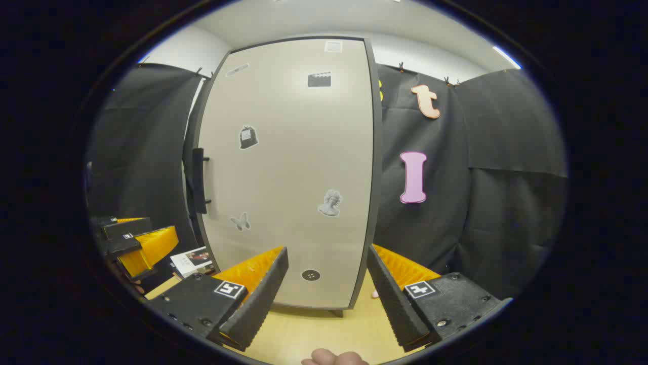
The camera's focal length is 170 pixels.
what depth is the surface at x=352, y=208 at It's roughly 28.8 cm from the lens.
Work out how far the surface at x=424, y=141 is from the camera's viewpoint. Looks like 88.1 cm.
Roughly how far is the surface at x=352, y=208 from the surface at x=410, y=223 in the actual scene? Straight line: 87.4 cm.
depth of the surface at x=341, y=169 Its depth is about 27.7 cm.
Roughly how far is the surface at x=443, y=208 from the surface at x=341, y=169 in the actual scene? ~86.3 cm
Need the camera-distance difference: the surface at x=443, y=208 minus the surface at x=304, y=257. 46.7 cm behind.
